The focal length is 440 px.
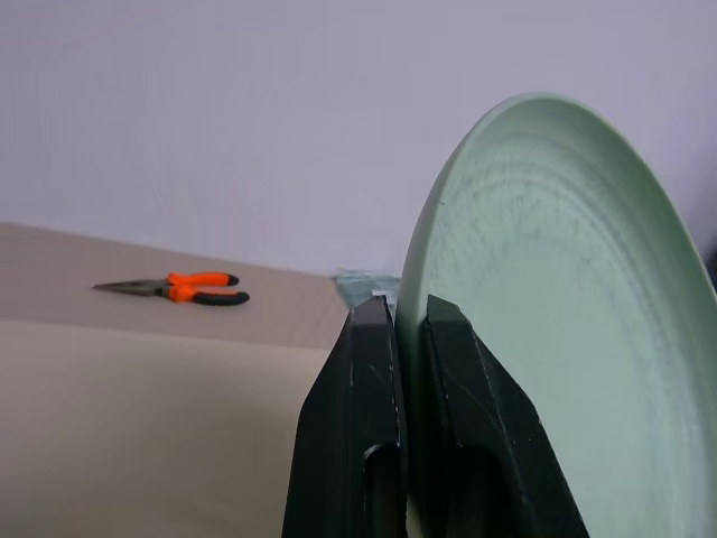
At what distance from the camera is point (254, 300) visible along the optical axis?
54.4 centimetres

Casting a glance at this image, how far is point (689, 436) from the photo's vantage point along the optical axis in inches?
7.31

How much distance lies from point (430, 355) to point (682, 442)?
17.9 cm

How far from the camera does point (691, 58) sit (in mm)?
776

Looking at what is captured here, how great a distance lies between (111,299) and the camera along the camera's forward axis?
1.469 ft

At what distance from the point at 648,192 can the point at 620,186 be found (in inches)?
0.53

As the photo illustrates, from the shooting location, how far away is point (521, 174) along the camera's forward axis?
155 millimetres

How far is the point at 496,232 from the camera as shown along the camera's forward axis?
14.4cm

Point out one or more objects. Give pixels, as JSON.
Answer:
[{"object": "plain white wall", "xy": [280, 124]}]

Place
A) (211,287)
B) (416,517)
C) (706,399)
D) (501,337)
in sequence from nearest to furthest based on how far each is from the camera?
(416,517) → (501,337) → (706,399) → (211,287)

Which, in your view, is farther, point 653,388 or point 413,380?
point 653,388

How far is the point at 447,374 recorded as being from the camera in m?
0.07

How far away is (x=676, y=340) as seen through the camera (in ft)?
0.64

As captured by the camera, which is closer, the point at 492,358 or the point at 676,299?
the point at 492,358

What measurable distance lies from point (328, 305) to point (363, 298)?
0.05 m

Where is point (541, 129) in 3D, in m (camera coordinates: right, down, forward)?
(0.066, -0.051, 0.157)

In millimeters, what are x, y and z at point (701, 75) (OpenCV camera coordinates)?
(626, -357, 794)

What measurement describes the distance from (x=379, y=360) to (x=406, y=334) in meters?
0.01
